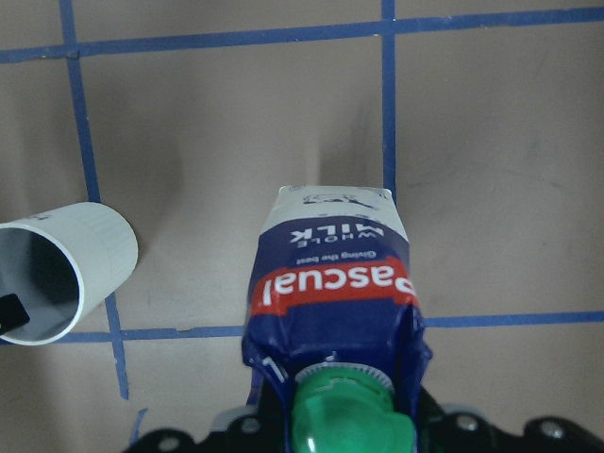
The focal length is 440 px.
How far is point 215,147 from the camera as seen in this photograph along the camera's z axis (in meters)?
0.349

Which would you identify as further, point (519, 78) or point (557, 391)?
point (557, 391)

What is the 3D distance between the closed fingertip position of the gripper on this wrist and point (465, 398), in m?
0.284

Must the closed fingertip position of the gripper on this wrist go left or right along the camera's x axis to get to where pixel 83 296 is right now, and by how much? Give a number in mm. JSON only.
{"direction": "left", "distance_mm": 163}

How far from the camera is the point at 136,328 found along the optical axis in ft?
1.274

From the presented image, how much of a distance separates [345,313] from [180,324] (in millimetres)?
282

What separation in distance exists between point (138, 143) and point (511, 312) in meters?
0.341

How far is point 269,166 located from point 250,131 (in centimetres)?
3.1

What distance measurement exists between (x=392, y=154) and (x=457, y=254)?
10.0cm

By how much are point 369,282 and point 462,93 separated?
9.54 inches

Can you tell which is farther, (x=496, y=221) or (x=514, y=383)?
(x=514, y=383)

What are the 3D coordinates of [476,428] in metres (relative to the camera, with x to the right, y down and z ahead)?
(0.042, 0.051, 0.108)

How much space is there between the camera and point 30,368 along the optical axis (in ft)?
1.313

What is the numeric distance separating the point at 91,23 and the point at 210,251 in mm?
199

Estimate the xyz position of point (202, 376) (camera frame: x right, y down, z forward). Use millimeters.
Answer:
(-96, 139, 396)

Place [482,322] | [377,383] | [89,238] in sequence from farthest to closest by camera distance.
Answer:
[482,322], [89,238], [377,383]

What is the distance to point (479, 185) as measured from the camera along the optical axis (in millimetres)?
349

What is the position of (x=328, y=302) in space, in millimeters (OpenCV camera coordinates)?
(7, 26, 142)

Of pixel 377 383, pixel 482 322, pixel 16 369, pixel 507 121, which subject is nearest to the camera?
pixel 377 383

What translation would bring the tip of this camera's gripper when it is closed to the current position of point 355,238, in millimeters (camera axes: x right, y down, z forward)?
(8, -54, 11)

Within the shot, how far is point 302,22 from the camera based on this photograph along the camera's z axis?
326 mm

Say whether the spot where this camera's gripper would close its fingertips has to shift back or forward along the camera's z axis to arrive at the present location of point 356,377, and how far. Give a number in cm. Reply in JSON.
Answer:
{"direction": "back", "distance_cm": 3.1}

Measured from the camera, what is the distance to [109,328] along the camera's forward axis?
0.389m

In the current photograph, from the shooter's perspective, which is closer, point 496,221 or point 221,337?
point 496,221

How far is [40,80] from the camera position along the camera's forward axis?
1.120 ft

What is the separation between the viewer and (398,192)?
35.3 centimetres

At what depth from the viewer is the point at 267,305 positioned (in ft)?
0.471
